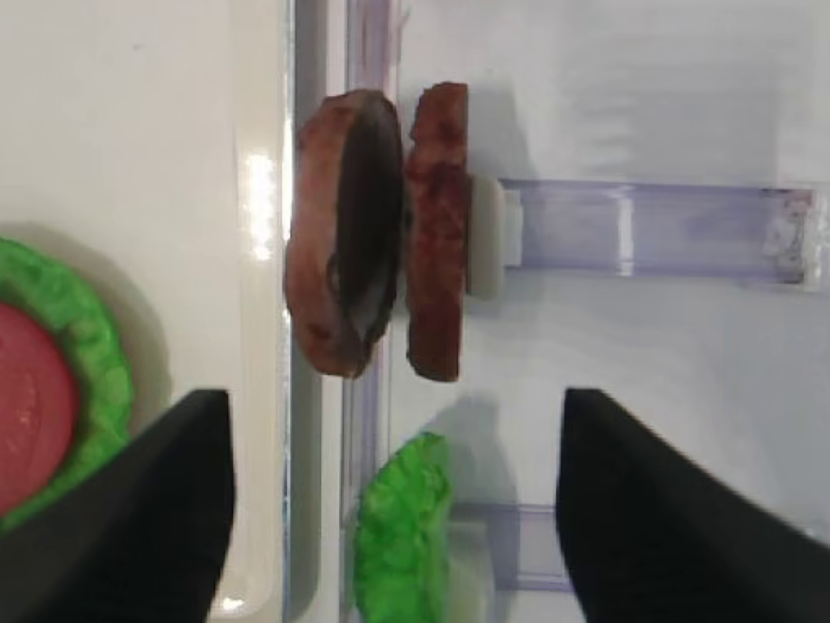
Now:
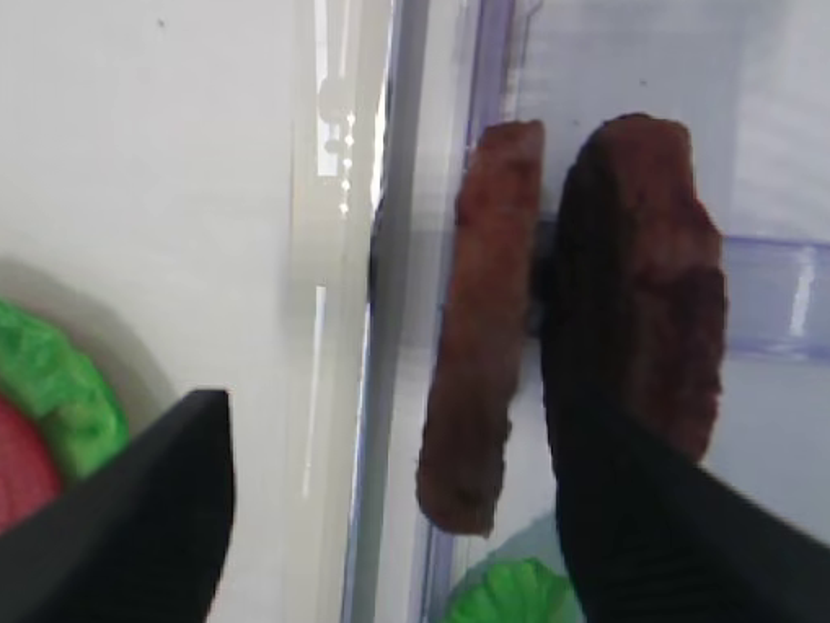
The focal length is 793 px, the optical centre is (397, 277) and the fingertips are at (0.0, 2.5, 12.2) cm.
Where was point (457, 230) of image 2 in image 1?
[298, 153]
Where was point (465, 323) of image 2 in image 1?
[300, 208]
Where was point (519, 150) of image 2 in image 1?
[344, 102]
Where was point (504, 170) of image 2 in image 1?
[329, 113]
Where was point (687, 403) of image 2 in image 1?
[442, 251]
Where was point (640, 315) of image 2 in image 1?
[411, 197]
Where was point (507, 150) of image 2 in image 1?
[335, 102]
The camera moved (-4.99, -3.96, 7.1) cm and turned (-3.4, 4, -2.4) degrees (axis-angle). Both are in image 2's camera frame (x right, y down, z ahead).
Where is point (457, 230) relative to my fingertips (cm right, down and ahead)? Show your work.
Match in image 1: (298, 153)
Lens distortion: small
Corrected for the turn = (298, 153) rotated by (3.4, -4, 2.4) degrees = (246, 97)
Disparity in x = 246 − 457 = -211 px
Pixels from centre = 246 − 397 = -151 px
Depth = (focal length × move right − pixels from centre × move ahead) ÷ disparity = (793 × (-4.99) − (-151) × 7.1) ÷ (-211) = (-3957.07 − (-1072.1)) ÷ (-211) = -2884.97 ÷ (-211) = 13.7 cm
Right of the camera = (x − centre x) × depth ÷ focal length = (457 − 397) × 13.7 ÷ 793 = 1.0 cm
Down from the camera = (y − centre y) × depth ÷ focal length = (230 − 277) × 13.7 ÷ 793 = -0.8 cm
From the fingertips = (right, down, depth) − fingertips = (1.0, -0.8, 13.7) − (0.0, 2.5, 12.2) = (1.0, -3.3, 1.5) cm
Between the fingers? no
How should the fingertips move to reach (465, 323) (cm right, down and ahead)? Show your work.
Match in image 1: (300, 208)
Lens distortion: small
Corrected for the turn = (300, 208) rotated by (3.4, -4, 2.4) degrees = (246, 154)
Disparity in x = 246 − 465 = -219 px
Pixels from centre = 246 − 397 = -151 px
Depth = (focal length × move right − pixels from centre × move ahead) ÷ disparity = (793 × (-4.99) − (-151) × 7.1) ÷ (-219) = (-3957.07 − (-1072.1)) ÷ (-219) = -2884.97 ÷ (-219) = 13.2 cm
Right of the camera = (x − centre x) × depth ÷ focal length = (465 − 397) × 13.2 ÷ 793 = 1.1 cm
Down from the camera = (y − centre y) × depth ÷ focal length = (323 − 277) × 13.2 ÷ 793 = 0.8 cm
From the fingertips = (right, down, depth) − fingertips = (1.1, 0.8, 13.2) − (0.0, 2.5, 12.2) = (1.1, -1.7, 1.0) cm
Between the fingers? no
